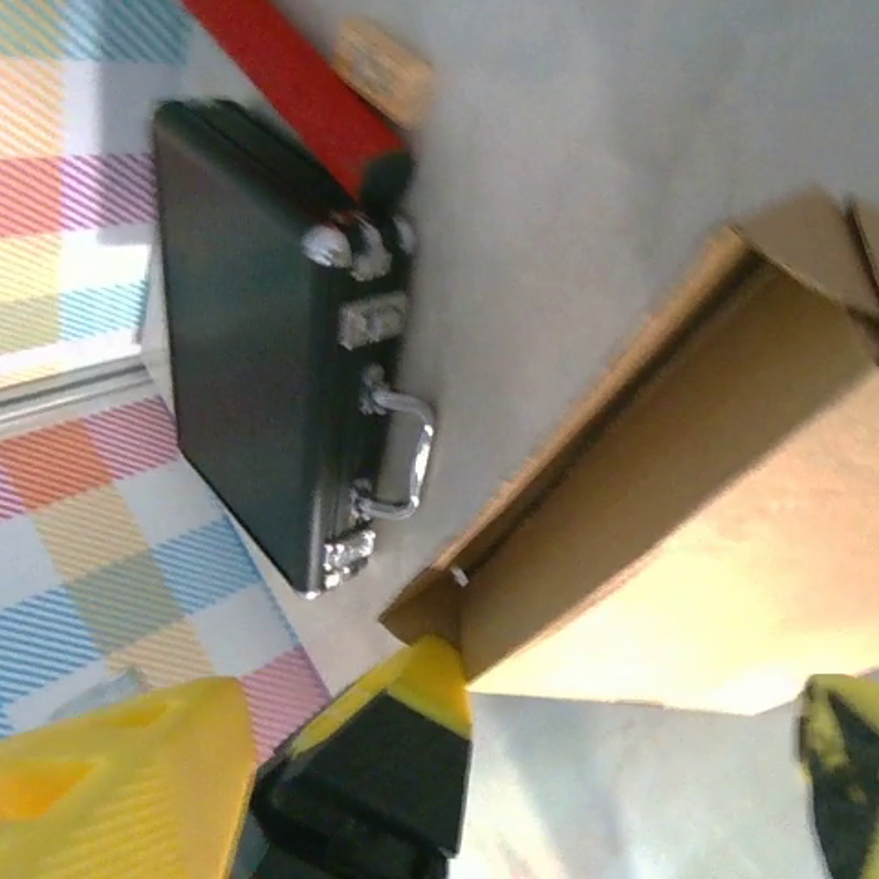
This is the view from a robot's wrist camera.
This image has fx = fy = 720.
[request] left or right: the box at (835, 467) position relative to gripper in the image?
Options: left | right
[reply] right
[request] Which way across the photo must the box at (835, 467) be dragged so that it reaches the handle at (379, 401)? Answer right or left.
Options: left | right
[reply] left
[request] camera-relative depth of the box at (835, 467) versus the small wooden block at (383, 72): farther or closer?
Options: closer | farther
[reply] closer
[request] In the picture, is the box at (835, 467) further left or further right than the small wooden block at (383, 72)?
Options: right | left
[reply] right
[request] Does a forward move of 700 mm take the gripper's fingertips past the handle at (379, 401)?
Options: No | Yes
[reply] Yes
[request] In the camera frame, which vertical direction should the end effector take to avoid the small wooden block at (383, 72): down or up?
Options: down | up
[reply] down
